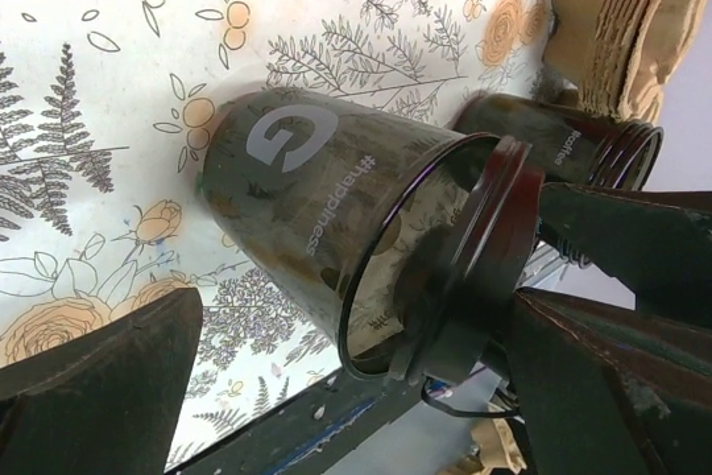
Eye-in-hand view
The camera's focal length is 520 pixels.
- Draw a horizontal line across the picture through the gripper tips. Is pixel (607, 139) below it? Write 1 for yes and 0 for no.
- 0.
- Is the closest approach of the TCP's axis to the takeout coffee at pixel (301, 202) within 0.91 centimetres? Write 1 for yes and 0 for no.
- 0
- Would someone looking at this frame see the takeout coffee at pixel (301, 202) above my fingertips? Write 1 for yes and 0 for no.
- 1.
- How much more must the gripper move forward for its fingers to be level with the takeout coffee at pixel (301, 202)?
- 1.0 inches.
